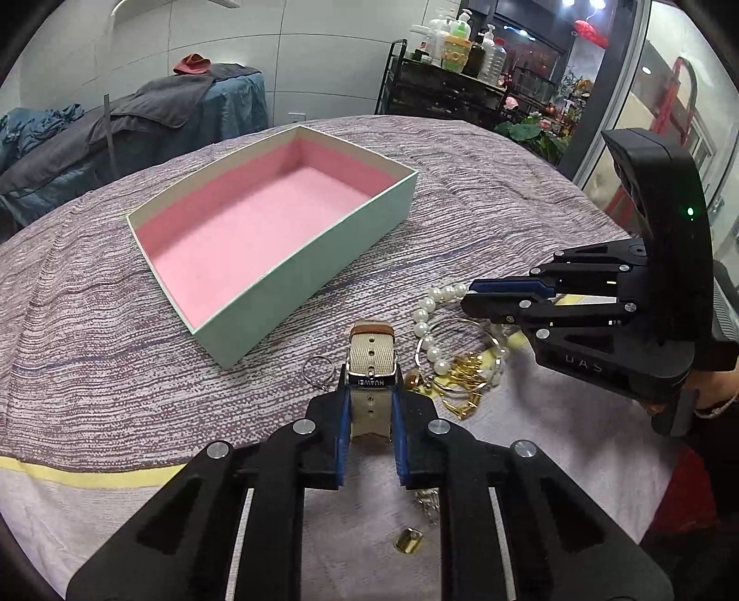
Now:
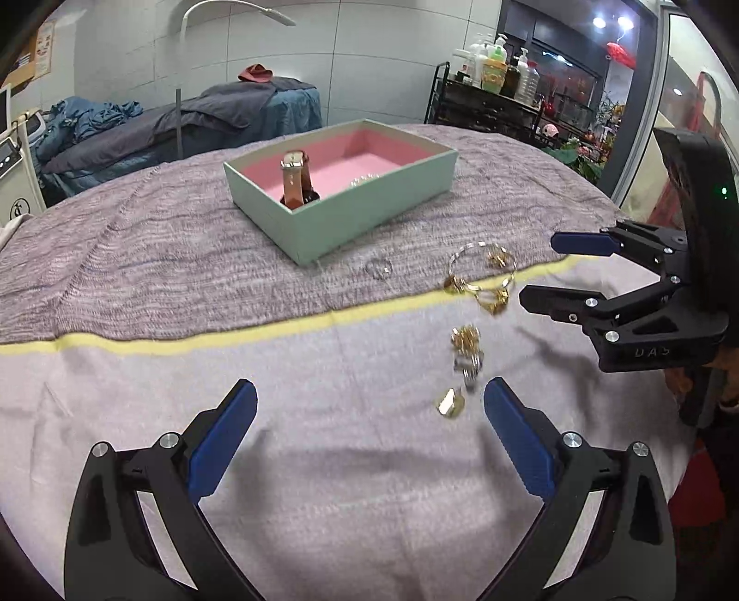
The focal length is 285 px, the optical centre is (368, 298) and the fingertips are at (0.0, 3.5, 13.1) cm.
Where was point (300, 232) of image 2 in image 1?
[212, 344]
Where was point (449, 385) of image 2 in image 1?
[408, 523]
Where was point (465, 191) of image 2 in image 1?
[426, 217]
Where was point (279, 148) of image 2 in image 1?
[197, 180]
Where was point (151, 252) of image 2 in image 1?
[71, 346]
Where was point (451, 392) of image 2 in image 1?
[409, 528]
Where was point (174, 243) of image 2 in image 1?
[91, 332]
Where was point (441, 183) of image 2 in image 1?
[397, 216]
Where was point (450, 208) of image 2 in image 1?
[408, 251]
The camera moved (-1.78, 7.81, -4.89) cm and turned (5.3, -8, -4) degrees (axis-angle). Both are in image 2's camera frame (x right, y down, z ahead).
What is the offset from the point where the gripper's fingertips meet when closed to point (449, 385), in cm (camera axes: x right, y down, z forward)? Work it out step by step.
In image 1: (408, 523)
Lens distortion: too large to triangulate
Estimated depth ~ 14.6 cm
Right of the camera ~ 4.4 cm
Down from the camera ~ 4.8 cm
From the fingertips = (right, down, depth) - fingertips = (4.4, 4.8, 14.6) - (0.0, 3.5, 13.1) = (4.4, 1.3, 1.5) cm
Is that point where the fingertips would close? maybe
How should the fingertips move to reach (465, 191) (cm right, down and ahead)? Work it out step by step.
In image 1: (426, 217)
Lens distortion: too large to triangulate
Estimated depth ~ 30.4 cm
Right of the camera ~ 11.4 cm
Down from the camera ~ -12.6 cm
From the fingertips = (right, down, depth) - fingertips = (11.4, -12.6, 30.4) - (0.0, 3.5, 13.1) = (11.4, -16.1, 17.3) cm
Is that point where the fingertips would close? no
